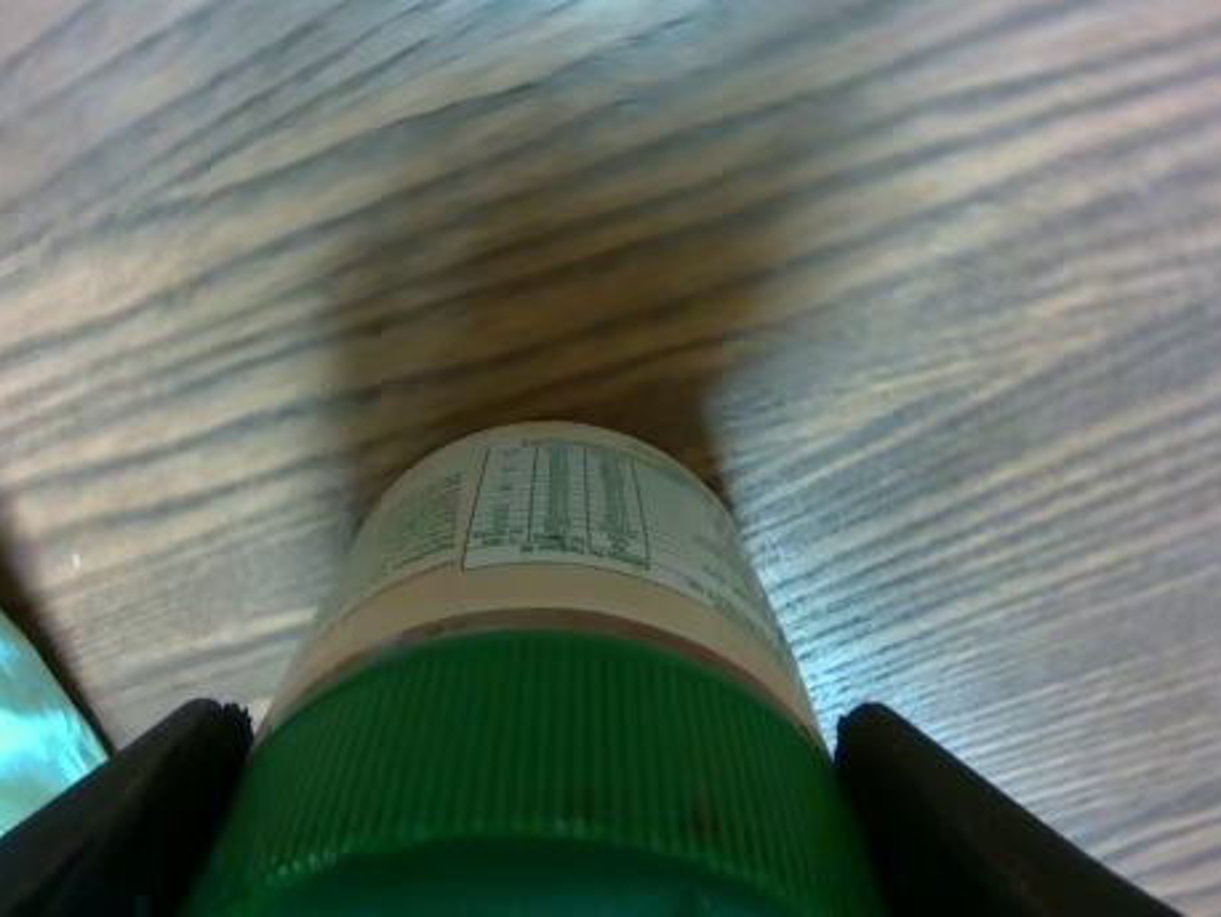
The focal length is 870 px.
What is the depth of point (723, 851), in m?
0.06
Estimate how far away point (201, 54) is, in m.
0.12
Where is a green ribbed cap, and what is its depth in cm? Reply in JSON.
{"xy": [537, 771], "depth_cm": 6.4}
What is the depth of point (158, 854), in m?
0.07
